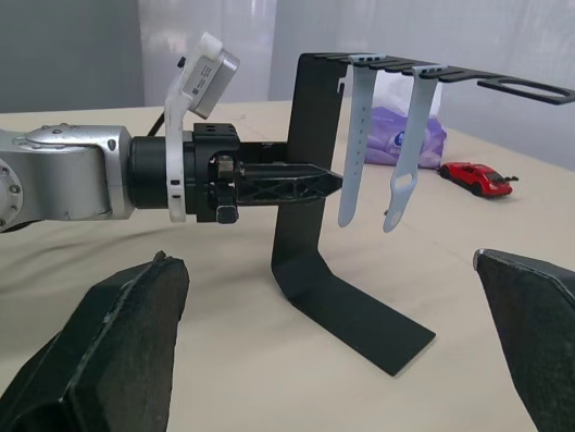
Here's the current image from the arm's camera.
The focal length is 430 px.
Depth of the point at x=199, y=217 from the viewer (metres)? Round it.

Around 0.27 m.

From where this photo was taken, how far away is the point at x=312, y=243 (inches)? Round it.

The camera is 13 in from the point at x=312, y=243.

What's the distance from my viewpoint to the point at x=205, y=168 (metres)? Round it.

I'd say 0.26 m.

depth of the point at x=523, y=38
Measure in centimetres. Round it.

I'd say 83 cm.

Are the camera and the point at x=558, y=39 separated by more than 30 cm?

Yes

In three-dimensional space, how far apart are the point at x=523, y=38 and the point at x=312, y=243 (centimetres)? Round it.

My estimate is 75 cm.

